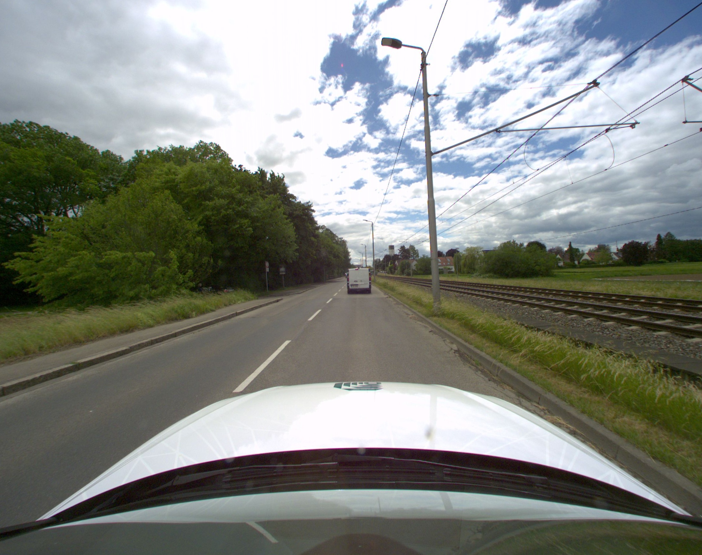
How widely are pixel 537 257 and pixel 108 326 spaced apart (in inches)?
3146

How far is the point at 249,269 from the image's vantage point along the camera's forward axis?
30.2 m

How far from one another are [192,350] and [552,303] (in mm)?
13368

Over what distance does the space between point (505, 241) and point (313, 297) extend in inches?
2437

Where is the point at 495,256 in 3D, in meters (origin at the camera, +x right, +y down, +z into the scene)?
(32.31, -4.63, 64.53)

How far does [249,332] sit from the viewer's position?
8.25 m

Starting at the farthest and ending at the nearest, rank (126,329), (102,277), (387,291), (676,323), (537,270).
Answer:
(537,270)
(387,291)
(102,277)
(126,329)
(676,323)

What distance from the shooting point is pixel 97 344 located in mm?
7448

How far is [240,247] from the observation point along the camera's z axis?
26555 millimetres

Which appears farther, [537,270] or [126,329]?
[537,270]

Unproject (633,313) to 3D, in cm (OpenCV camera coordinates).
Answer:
(879, 110, 895)

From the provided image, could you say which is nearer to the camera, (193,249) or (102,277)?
(102,277)

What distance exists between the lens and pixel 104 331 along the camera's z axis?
8337mm

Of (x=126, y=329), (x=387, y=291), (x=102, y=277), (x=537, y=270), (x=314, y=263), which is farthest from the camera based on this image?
(x=537, y=270)

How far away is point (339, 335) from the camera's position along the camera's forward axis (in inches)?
286

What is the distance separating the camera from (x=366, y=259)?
243 feet

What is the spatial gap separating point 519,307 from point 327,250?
41385 mm

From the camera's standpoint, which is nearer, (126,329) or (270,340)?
(270,340)

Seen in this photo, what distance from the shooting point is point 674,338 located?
19.5 feet

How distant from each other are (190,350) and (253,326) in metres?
2.70

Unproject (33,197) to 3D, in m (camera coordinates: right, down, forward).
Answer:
(-36.65, -9.16, 33.69)

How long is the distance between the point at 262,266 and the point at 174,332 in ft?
75.3

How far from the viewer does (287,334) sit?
7452 mm
